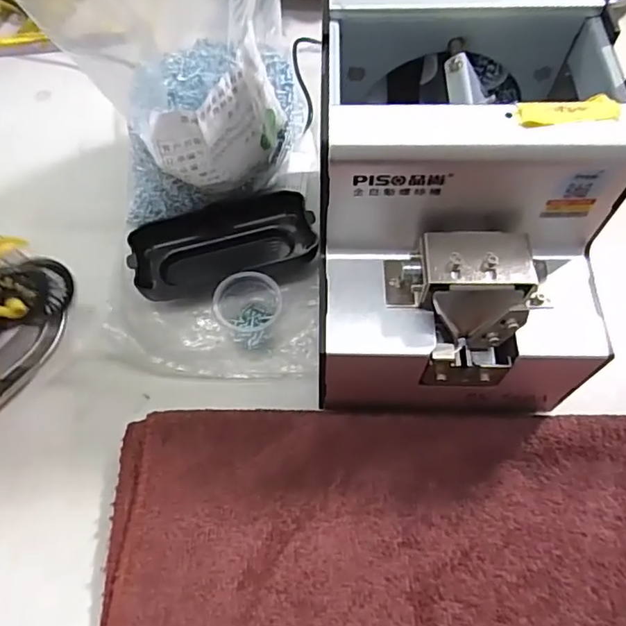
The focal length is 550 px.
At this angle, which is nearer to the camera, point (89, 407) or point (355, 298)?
point (355, 298)

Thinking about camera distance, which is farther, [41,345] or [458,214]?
[41,345]

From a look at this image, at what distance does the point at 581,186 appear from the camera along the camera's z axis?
223 millimetres

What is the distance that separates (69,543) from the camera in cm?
27.9

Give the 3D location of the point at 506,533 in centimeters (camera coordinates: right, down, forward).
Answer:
(9.6, 11.0, 27.5)

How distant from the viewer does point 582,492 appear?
0.283 metres

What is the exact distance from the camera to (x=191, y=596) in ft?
0.858

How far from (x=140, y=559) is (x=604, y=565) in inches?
8.84

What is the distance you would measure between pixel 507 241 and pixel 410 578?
16.5 centimetres

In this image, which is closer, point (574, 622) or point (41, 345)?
point (574, 622)

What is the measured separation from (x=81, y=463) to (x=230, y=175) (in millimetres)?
180

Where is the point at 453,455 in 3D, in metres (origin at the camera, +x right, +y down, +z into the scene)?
(0.073, 0.074, 0.287)

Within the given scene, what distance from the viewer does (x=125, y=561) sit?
265 mm

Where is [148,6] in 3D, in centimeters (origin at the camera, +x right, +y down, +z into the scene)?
(-14.4, -26.6, 47.8)

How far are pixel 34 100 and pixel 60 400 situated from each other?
25.5cm

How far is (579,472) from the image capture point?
0.939 ft

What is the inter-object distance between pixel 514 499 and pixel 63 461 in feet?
0.790

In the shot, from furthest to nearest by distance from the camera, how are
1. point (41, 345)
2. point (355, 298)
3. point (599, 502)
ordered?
point (41, 345), point (599, 502), point (355, 298)

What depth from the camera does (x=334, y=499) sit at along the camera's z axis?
28.3 cm

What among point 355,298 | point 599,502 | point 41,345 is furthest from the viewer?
point 41,345

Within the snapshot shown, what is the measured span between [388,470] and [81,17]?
0.444 meters

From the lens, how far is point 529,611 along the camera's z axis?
0.259 metres

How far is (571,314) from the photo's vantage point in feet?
0.839
